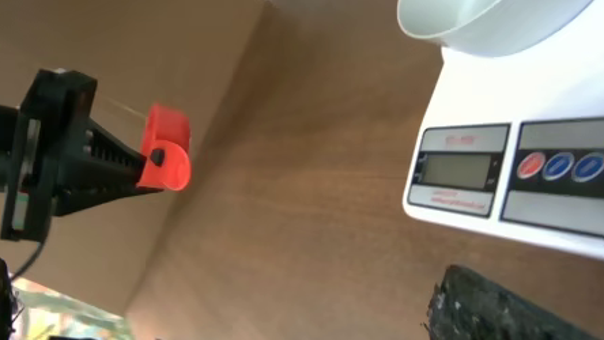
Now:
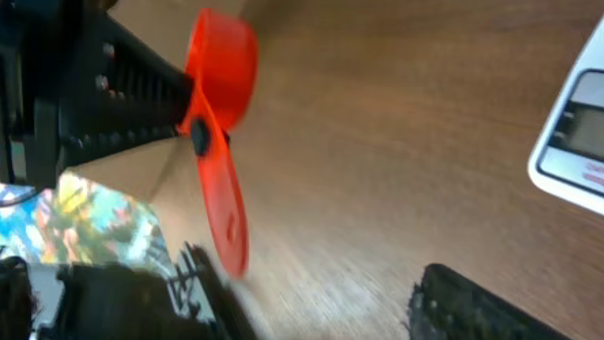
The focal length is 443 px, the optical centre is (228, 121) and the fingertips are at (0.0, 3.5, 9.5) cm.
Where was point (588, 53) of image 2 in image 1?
[426, 118]
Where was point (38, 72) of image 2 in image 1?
[47, 139]
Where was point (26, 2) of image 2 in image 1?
[45, 93]
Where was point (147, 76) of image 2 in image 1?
[115, 153]
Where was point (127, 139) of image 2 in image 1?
[102, 194]
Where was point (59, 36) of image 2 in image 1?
[60, 119]
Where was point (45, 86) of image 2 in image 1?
[51, 148]
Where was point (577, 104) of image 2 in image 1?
[424, 152]
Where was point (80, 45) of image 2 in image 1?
[71, 128]
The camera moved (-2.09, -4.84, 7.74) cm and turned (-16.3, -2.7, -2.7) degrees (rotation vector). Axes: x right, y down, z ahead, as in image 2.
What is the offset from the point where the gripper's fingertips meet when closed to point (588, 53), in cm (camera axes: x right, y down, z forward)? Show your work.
In image 1: (426, 118)
Lens distortion: small
Corrected for the turn = (426, 118) rotated by (16.3, 2.7, 2.7) degrees = (464, -3)
Parallax in x = 464 - 588 = -124 px
Pixels from centre = 464 - 228 = 236 px
Depth = (focal length · move right - pixels from centre · move ahead) / parallax = (443 · (-2.09) - 236 · 7.74) / (-124) = (-925.87 - 1826.64) / (-124) = -2752.51 / (-124) = 22.2 cm
Right of the camera ≈ 18.2 cm
Down from the camera ≈ -3.5 cm
Offset = (right, down, depth) - fingertips = (18.2, -3.5, 22.2) - (0.0, 3.5, 9.5) = (18.2, -7.0, 12.7) cm
Between the fingers? no
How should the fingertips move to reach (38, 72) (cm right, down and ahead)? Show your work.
In image 1: (47, 139)
Lens distortion: small
Corrected for the turn = (47, 139) rotated by (16.3, 2.7, 2.7) degrees = (68, 3)
Parallax in y = 3 - 72 = -69 px
Pixels from centre = 3 - 121 = -118 px
Depth = (focal length · move down - pixels from centre · move ahead) / parallax = (443 · (-4.84) - (-118) · 7.74) / (-69) = (-2144.12 - (-913.32)) / (-69) = -1230.8 / (-69) = 17.8 cm
Right of the camera = (x - centre x) · depth / focal length = (38 - 228) · 17.8 / 443 = -7.6 cm
Down from the camera = (y - centre y) · depth / focal length = (72 - 121) · 17.8 / 443 = -2.0 cm
Offset = (right, down, depth) - fingertips = (-7.6, -2.0, 17.8) - (0.0, 3.5, 9.5) = (-7.6, -5.5, 8.3) cm
Between the fingers? no
